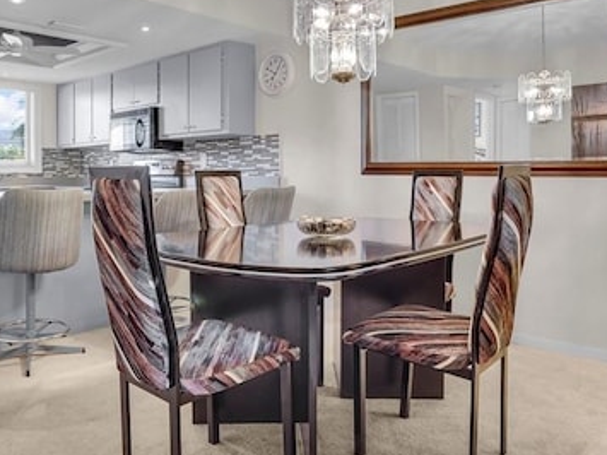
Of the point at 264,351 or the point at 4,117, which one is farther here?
the point at 4,117

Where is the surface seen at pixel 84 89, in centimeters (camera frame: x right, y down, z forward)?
(-236, -148, 591)

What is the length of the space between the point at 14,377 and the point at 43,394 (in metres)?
0.31

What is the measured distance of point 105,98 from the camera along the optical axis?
18.5 feet

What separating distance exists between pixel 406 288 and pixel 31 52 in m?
3.43

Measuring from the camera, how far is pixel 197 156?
17.6ft

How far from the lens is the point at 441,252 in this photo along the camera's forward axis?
6.38ft

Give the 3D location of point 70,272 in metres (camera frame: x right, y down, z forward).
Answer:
(-1.38, 0.26, 3.35)

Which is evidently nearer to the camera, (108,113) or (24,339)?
(24,339)

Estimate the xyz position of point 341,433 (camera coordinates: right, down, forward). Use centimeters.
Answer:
(13, 75, 218)

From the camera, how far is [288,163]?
4.44m

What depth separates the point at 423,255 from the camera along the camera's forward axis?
1870 millimetres

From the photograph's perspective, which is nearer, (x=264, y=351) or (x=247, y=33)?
(x=264, y=351)

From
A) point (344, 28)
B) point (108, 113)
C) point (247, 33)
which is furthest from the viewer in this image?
point (108, 113)

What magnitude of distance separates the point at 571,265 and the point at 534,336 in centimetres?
45

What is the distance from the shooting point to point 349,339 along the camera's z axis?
197cm

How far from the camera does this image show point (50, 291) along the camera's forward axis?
325 cm

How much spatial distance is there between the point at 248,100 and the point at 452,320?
3048 mm

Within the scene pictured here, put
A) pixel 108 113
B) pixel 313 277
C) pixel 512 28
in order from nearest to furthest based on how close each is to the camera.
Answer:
pixel 313 277 < pixel 512 28 < pixel 108 113

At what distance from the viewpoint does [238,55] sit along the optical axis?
4501 mm

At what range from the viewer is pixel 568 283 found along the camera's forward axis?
3191 millimetres

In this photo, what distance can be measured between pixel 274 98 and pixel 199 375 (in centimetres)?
325

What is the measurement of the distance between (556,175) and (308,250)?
1930 millimetres
